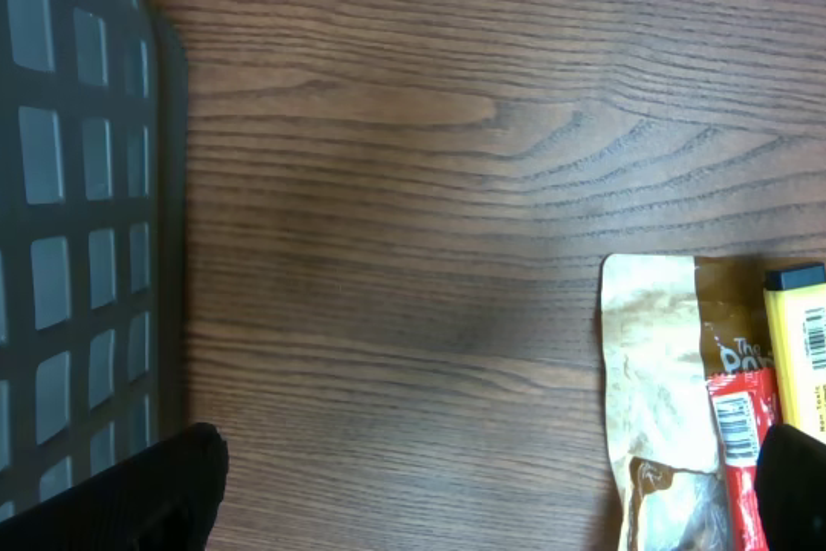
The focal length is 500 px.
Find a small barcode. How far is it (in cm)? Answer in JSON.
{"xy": [816, 316], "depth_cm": 20.2}
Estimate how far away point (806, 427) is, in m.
0.21
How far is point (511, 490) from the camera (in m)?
0.27
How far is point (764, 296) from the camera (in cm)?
21.3
